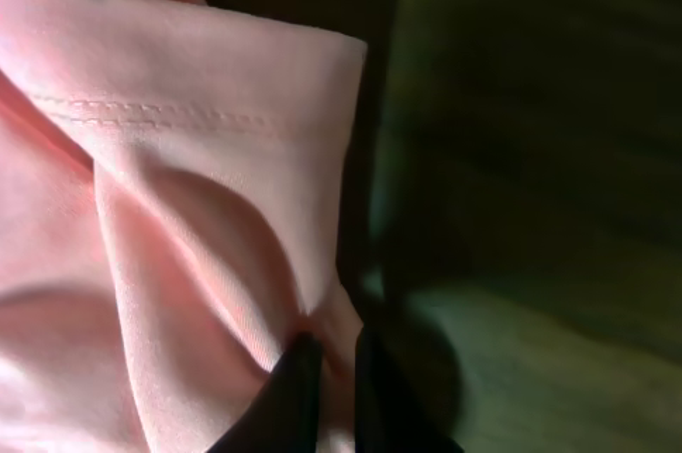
Question: Which direction, left or right, aligns the end effector with the pink garment at pixel <120, 120>? Return JSON.
Answer: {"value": "left"}

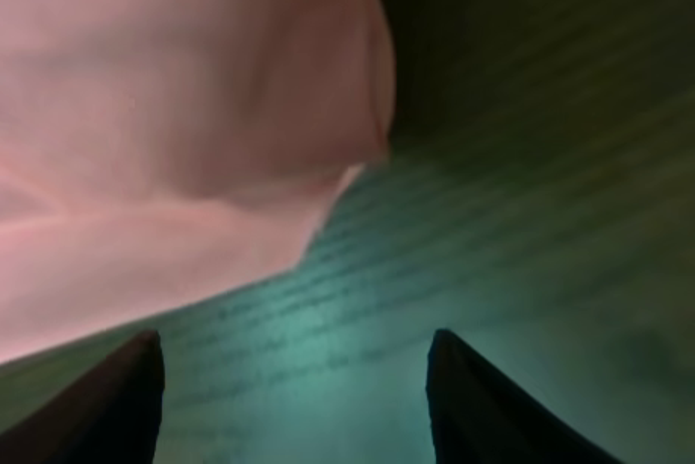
Question: Which direction, left or right, aligns the end effector with the pink garment at pixel <103, 79>? Return JSON.
Answer: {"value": "left"}

